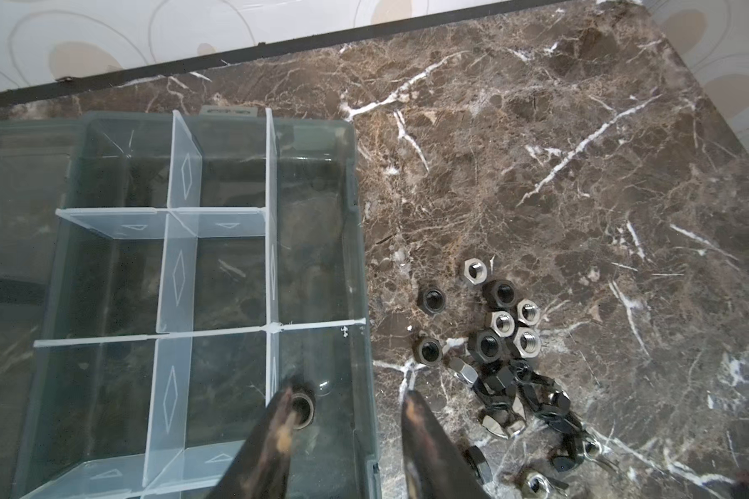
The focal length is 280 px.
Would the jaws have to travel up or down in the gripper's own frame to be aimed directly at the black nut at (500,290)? down
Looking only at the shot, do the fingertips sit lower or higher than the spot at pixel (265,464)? higher
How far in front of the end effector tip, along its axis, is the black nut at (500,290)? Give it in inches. ~6.0 inches
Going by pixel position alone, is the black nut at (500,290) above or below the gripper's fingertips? above
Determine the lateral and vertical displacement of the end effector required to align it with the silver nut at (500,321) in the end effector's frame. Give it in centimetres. 14.0 centimetres right, 8.3 centimetres down
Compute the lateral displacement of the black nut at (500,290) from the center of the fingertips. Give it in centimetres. 14.3 centimetres right
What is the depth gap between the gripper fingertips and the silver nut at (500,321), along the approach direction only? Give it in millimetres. ~136 millimetres
